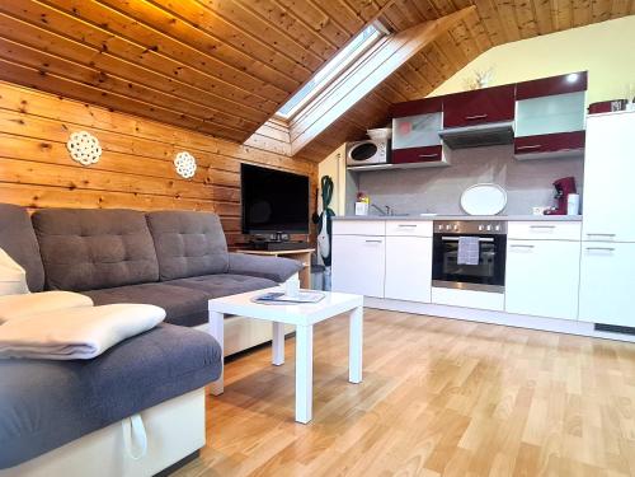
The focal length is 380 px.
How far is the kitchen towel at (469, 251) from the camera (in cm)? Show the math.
Endpoints: (468, 236), (468, 265)
Actual size ~ 25.2 cm
Apparent size = 265 - 236 = 29 px
Distance = focal length * actual size / apparent size = 380 * 25.2 / 29 = 330.2 cm
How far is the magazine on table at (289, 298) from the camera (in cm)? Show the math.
Endpoints: (253, 299), (324, 297)
Actual size ~ 35.6 cm
Apparent size = sqrt((324 - 253)**2 + (299 - 297)**2) = 71 px
Distance = focal length * actual size / apparent size = 380 * 35.6 / 71 = 190.5 cm
